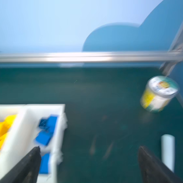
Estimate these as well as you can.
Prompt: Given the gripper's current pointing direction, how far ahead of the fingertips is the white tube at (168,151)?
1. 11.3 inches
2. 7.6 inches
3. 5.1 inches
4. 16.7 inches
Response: 3.

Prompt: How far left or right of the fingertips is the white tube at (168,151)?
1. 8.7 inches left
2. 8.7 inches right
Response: 2.

